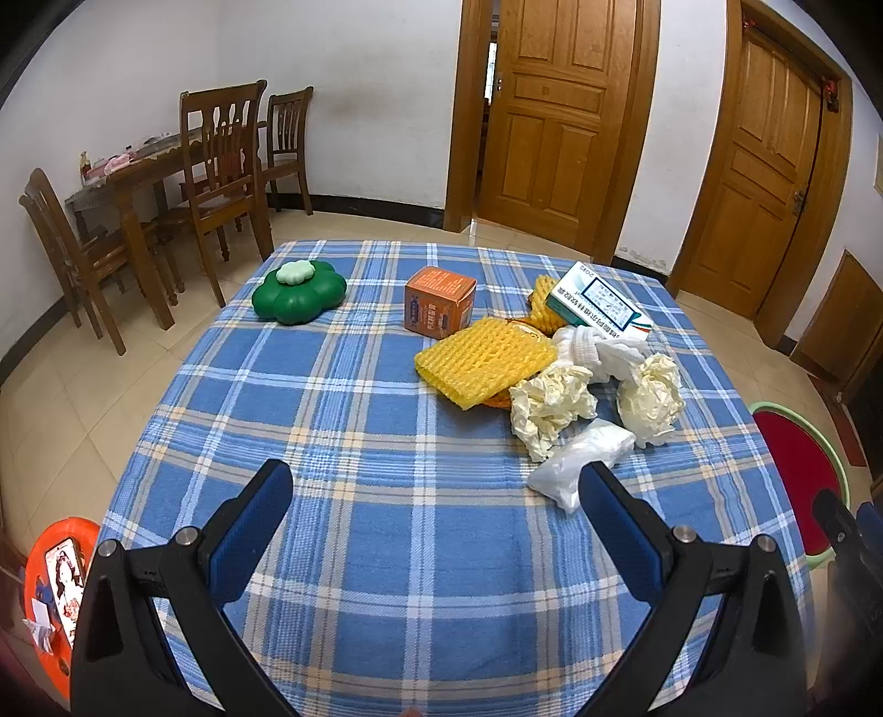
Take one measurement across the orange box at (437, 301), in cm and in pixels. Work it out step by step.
Physical size: about 6.1 cm
Endpoints: (429, 337), (446, 269)
Apparent size = sqrt((446 - 429)^2 + (337 - 269)^2) = 70 px
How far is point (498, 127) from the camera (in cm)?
165.5
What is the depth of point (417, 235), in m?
1.84
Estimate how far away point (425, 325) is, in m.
0.28
